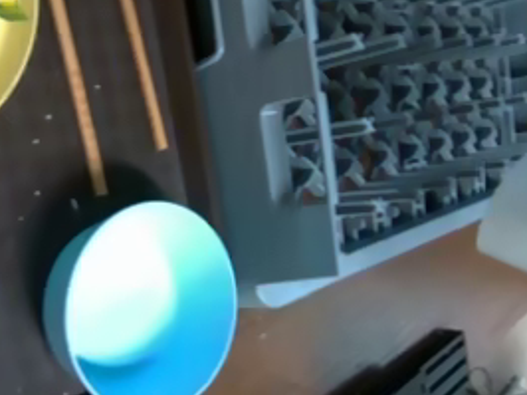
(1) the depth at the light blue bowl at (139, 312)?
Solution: The light blue bowl at (139, 312) sits about 15.9 in away.
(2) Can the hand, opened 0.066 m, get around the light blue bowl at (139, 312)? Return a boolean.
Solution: False
